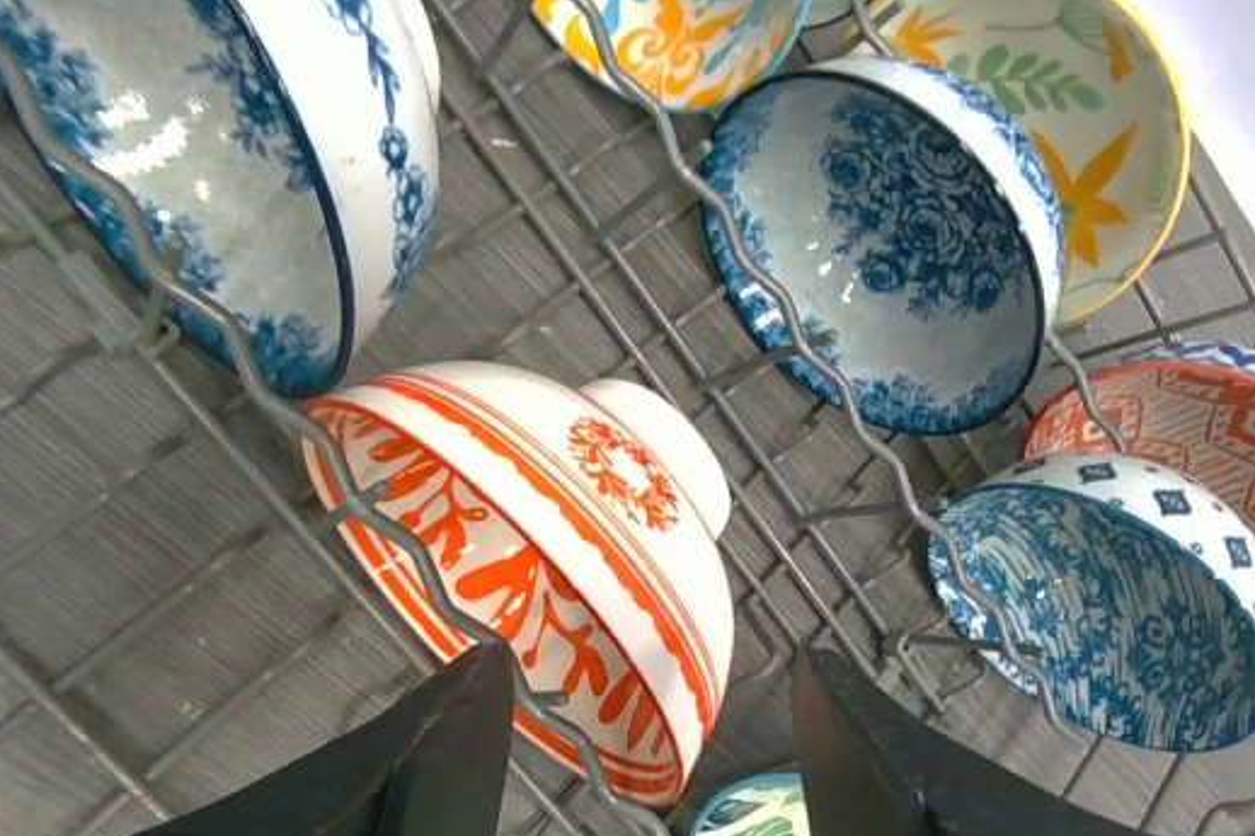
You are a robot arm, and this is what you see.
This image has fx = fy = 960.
The span of the orange-red bowl from edge to edge is 3.5 inches.
In camera coordinates, the orange-red bowl has a depth of 6.3 inches.
